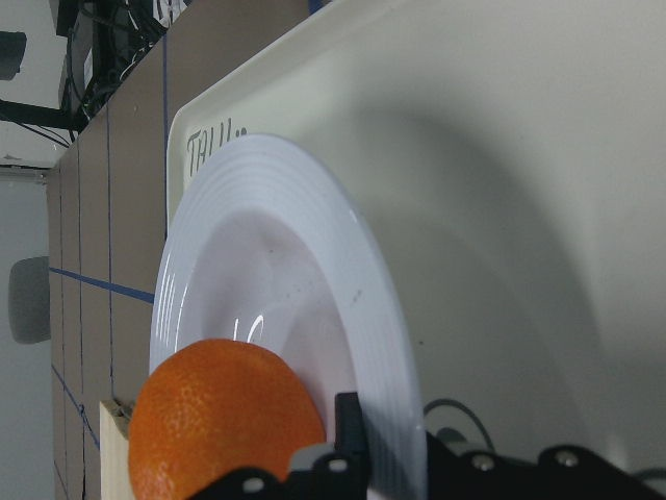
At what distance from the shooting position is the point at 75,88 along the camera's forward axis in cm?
91.9

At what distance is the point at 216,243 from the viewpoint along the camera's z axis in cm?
23.7

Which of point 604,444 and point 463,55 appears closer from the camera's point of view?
point 604,444

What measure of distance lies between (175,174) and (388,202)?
0.806ft

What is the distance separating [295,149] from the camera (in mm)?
169

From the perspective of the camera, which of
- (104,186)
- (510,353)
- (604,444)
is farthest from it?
(104,186)

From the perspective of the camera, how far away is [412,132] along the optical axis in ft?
0.593

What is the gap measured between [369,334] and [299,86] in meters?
0.149

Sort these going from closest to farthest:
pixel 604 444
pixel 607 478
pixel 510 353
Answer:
1. pixel 607 478
2. pixel 604 444
3. pixel 510 353

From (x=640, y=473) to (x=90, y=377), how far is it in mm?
794

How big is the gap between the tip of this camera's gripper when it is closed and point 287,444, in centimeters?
4.2

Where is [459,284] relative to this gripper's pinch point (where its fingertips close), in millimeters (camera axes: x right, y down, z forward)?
(30, -46, 3)

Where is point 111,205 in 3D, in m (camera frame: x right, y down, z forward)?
(-0.280, -0.056, 0.606)

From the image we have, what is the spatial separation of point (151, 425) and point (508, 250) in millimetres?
144

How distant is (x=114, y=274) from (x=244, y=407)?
0.480 meters

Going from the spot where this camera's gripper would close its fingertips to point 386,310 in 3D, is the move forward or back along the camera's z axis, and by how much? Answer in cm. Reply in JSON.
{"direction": "back", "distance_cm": 2.4}

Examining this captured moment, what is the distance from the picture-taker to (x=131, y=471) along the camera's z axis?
18.0cm

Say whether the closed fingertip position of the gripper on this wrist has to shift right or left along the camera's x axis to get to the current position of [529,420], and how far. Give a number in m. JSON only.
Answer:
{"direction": "right", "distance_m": 0.045}

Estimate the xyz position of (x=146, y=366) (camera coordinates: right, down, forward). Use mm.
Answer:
(-191, 117, 488)

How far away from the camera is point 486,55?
154mm

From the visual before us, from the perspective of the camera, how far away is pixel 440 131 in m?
0.170

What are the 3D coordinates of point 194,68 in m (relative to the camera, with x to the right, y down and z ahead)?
(-0.108, -0.139, 0.369)

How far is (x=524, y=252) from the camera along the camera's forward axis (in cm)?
14.4

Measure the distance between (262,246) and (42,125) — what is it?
1.007 meters

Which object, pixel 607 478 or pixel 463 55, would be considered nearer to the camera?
pixel 607 478

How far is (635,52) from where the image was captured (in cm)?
11.9

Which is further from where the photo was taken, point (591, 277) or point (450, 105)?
point (450, 105)
